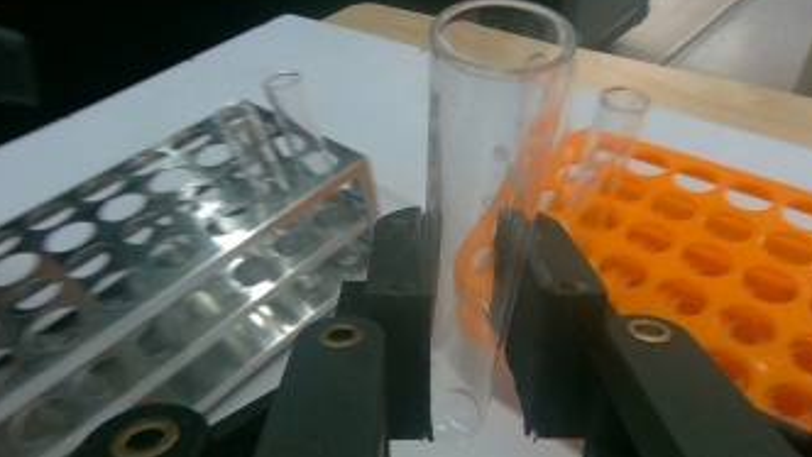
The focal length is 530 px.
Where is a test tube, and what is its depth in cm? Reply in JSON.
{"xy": [282, 86], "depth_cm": 20.8}
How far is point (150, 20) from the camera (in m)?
0.727
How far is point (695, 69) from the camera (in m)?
1.705
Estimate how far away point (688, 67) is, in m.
1.718
